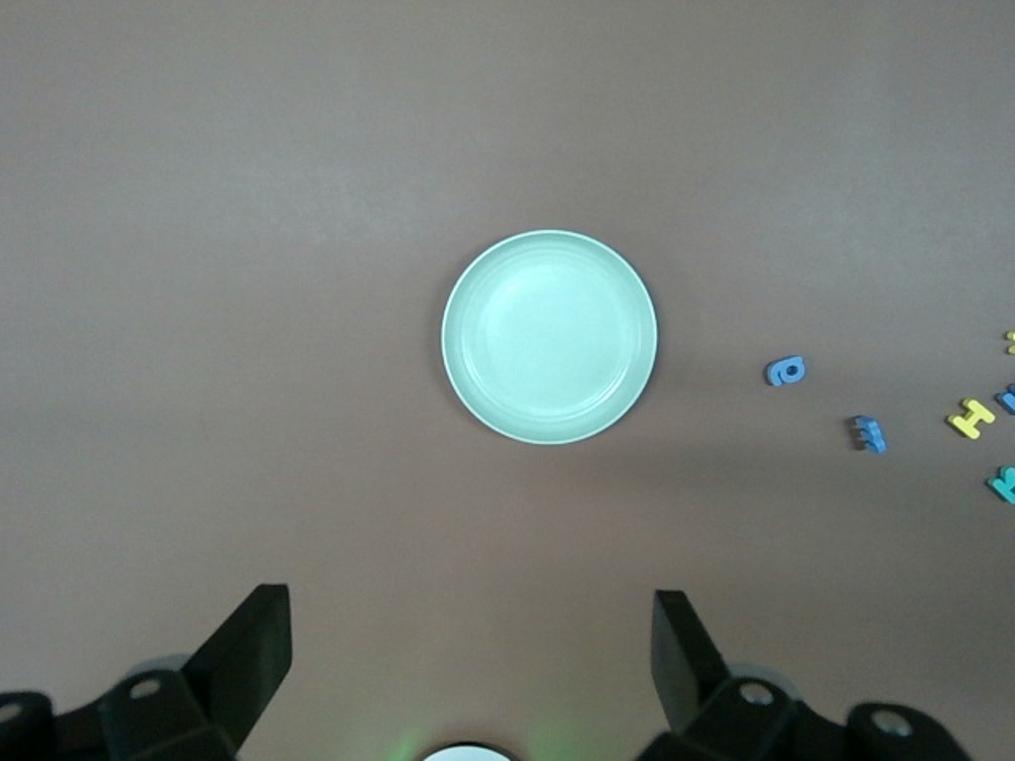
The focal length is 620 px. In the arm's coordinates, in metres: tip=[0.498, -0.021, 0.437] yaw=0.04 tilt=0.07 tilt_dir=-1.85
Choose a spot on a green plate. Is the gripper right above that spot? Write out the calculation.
Green plate: pixel (549, 335)
Going straight down, the gripper lands at: (512, 379)
Offset right in the image ≈ 0.037 m
Offset up in the image ≈ 0.043 m
Image right, in the arm's axes = (cos(yaw), sin(yaw)) = (cos(0.04), sin(0.04)) = (0.999, 0.040)
Image up, in the arm's axes = (-sin(yaw), cos(yaw)) = (-0.040, 0.999)
Move = offset right × image right + offset up × image up = 0.037 × (0.999, 0.040) + 0.043 × (-0.040, 0.999) = (0.035, 0.044) m
Target = tip + move = (0.498, -0.021) + (0.035, 0.044) = (0.533, 0.023) m
Distance to move = √(0.035² + 0.044²) = 0.056 m
Lined up (within 0.02 m)? 0.056 ≥ 0.02, so no
